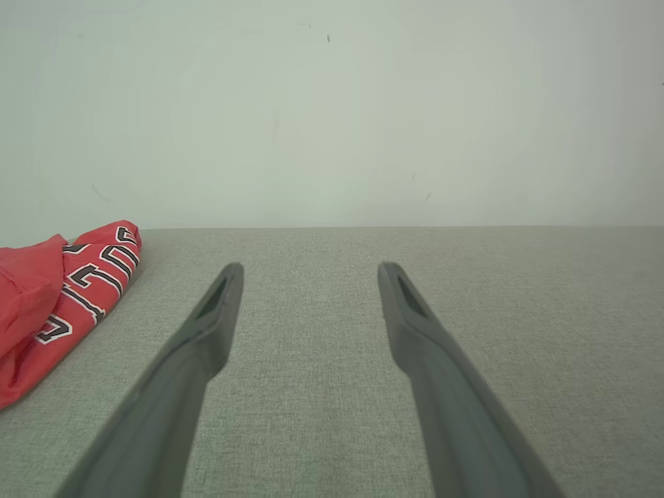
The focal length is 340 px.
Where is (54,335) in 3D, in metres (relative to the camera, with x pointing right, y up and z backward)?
(-0.214, -0.067, -0.233)

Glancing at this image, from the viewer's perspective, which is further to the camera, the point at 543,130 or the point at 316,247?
the point at 543,130

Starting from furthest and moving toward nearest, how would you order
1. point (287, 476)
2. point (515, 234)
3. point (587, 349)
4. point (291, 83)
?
1. point (291, 83)
2. point (515, 234)
3. point (587, 349)
4. point (287, 476)

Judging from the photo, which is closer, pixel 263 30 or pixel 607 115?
pixel 263 30

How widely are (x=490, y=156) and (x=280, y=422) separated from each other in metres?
0.582

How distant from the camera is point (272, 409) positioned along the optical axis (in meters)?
0.207

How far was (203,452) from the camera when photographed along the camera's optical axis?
182mm

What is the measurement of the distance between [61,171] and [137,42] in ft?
0.848

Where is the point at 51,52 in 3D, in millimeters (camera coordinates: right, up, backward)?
(-428, 304, -467)

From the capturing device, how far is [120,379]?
0.219m

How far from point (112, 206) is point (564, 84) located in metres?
0.806

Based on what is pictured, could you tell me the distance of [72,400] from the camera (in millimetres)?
203

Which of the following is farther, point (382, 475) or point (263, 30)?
point (263, 30)

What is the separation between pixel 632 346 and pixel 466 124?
0.427 meters

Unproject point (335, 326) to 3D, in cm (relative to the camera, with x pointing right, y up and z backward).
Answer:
(0.3, -6.4, -27.2)

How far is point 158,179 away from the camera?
22.18 inches

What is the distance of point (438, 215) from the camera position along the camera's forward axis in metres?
0.644

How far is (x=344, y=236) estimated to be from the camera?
0.436 metres

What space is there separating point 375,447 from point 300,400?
5.5 cm

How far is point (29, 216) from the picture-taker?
0.559 metres

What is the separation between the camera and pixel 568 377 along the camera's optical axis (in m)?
0.239

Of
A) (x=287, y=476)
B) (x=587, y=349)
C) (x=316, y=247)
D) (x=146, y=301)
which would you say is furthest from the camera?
(x=316, y=247)

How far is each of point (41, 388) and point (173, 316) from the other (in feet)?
0.345
